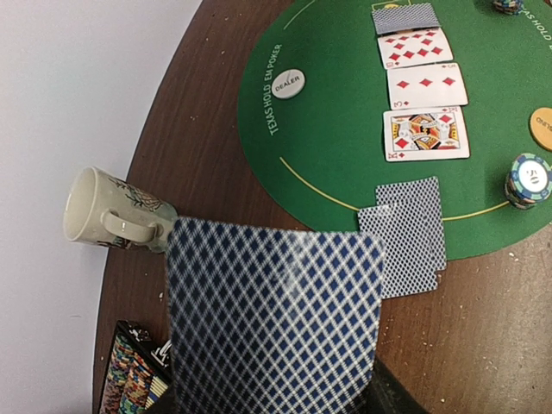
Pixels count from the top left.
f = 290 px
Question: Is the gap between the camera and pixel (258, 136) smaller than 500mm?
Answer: Yes

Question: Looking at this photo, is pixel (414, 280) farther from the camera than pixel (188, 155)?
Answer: No

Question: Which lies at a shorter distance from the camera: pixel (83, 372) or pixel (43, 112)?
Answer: Pixel (43, 112)

